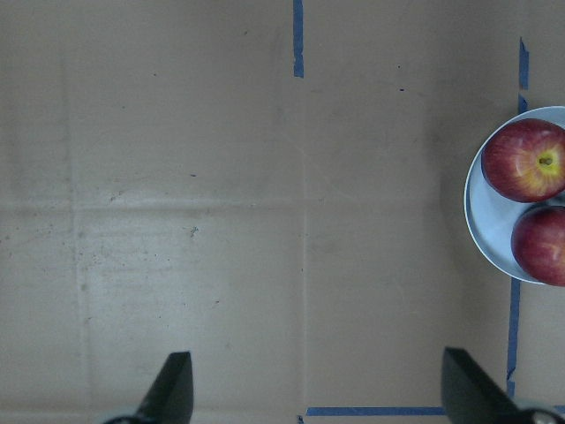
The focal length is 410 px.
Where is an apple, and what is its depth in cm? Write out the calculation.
Location: (523, 158)
Edges: (523, 119), (523, 201)
Span in the image = 201 - 119 = 82 px
Physical span ~ 7.5 cm
Distance = focal length * physical span / span in the image = 410 * 7.5 / 82 = 37.5 cm
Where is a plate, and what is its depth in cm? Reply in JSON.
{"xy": [491, 214], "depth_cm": 42.6}
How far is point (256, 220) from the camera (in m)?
0.44
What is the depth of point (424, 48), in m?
0.42
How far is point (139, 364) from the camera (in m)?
0.46
